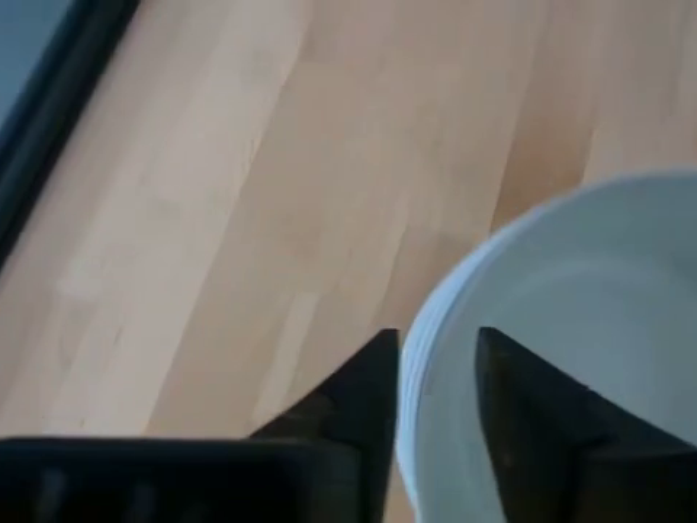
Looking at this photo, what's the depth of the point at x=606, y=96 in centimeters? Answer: 29 centimeters.
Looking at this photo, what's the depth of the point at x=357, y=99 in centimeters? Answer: 28 centimeters.
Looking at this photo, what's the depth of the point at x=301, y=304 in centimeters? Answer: 25 centimeters.
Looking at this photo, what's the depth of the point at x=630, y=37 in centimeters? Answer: 30 centimeters.
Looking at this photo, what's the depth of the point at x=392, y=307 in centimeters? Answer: 25 centimeters.
